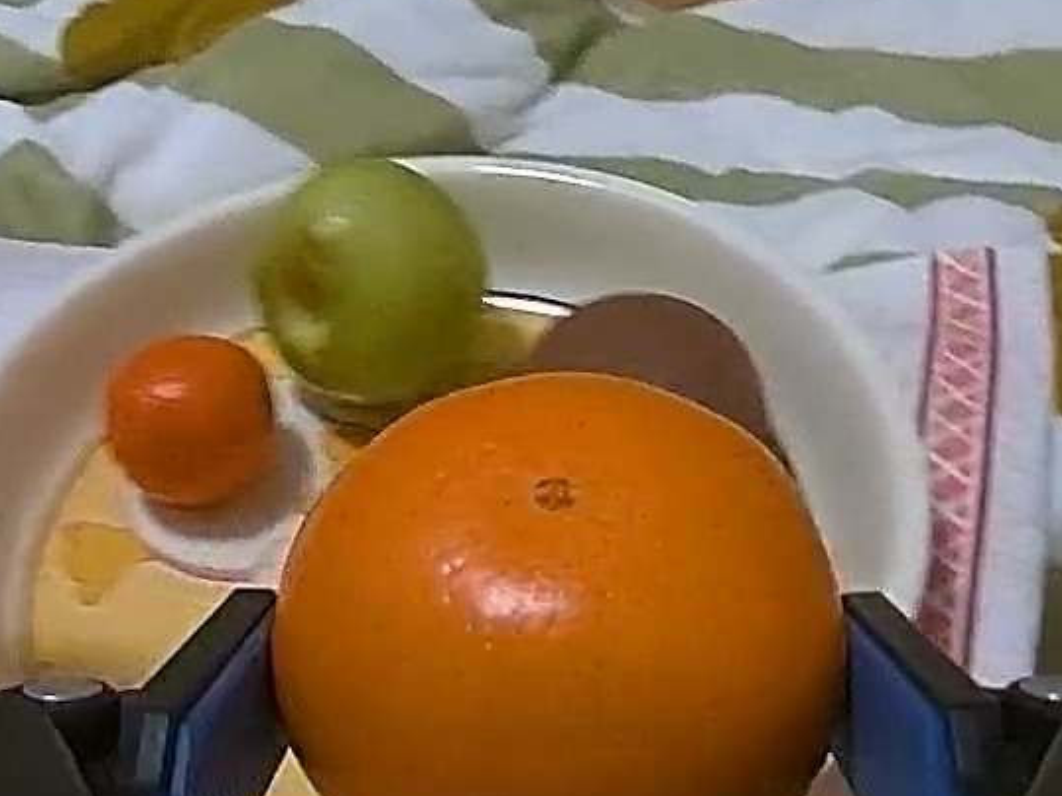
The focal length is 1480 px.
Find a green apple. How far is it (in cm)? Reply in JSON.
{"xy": [369, 272], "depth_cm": 30.3}
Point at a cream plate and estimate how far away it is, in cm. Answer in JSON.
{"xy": [73, 584], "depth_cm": 29.3}
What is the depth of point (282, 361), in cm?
31.7
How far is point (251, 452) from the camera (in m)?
0.30
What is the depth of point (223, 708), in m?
0.11
